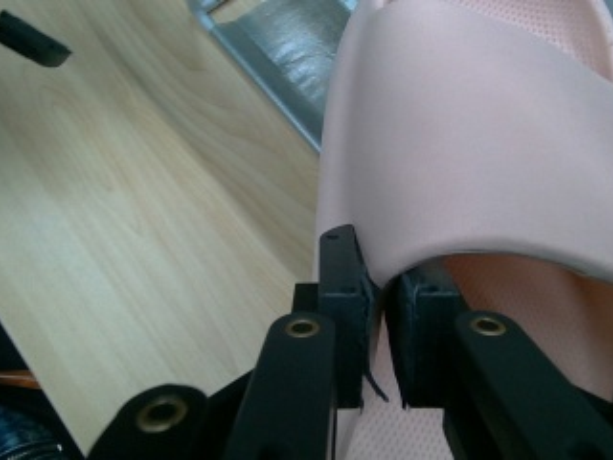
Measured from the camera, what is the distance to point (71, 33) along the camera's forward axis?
1.356 feet

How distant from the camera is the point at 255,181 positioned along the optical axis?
0.37 meters

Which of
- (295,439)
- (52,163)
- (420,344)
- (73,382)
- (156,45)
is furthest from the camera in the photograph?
(156,45)

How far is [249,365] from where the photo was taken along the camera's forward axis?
13.05 inches

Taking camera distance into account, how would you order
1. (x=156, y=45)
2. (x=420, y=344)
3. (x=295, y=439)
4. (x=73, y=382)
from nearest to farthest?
(x=295, y=439), (x=420, y=344), (x=73, y=382), (x=156, y=45)

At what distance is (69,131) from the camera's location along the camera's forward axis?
388mm

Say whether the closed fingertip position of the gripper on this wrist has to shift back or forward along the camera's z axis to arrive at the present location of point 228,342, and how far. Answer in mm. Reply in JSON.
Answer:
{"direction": "forward", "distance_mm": 225}

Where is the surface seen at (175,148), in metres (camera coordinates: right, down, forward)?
(-0.116, -0.073, 0.380)

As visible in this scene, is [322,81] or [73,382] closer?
[73,382]

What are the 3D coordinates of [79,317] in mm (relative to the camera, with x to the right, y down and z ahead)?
(-181, 70, 346)

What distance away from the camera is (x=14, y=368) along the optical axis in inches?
16.26

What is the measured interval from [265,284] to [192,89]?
0.642 ft

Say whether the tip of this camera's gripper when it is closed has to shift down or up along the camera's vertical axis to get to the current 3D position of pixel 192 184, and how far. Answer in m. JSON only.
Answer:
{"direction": "up", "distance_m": 0.046}

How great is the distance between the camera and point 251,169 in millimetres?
373

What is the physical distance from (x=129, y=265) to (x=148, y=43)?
215 mm

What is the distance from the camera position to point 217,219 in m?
0.36

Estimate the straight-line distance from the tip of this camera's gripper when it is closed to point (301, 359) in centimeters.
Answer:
5.5

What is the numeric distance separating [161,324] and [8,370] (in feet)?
0.61

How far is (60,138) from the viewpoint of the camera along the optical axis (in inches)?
15.21

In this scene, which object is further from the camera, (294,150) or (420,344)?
(294,150)

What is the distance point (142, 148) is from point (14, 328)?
177 millimetres

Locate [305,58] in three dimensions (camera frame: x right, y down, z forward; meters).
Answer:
(0.000, -0.164, 0.397)

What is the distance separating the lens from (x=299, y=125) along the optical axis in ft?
1.24

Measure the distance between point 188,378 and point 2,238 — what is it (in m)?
0.20

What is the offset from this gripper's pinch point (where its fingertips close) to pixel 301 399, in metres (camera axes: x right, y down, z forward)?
(-0.018, 0.015, -0.058)

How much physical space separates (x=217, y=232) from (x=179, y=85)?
14.8 centimetres
